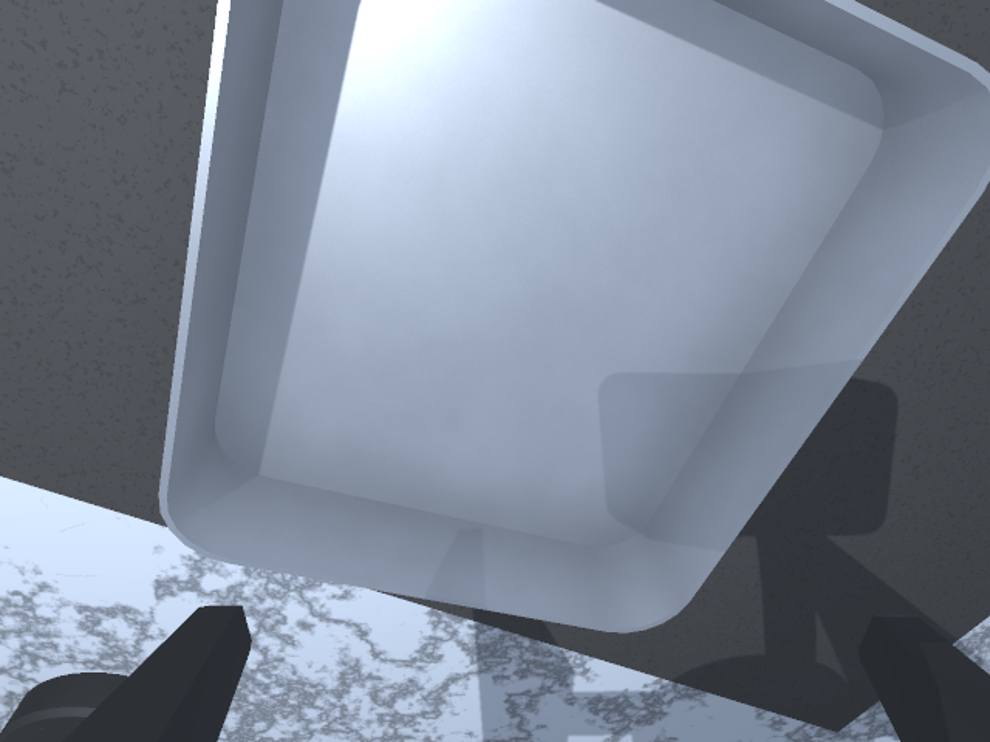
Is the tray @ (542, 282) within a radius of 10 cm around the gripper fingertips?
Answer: no
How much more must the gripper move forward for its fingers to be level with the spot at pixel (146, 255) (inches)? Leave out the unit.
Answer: 4.9
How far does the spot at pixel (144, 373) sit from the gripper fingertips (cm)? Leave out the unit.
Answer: 19.1
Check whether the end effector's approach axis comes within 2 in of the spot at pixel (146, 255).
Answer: no
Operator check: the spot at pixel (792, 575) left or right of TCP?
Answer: right
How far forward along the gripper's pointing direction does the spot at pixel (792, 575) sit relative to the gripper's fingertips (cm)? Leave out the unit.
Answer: 15.1
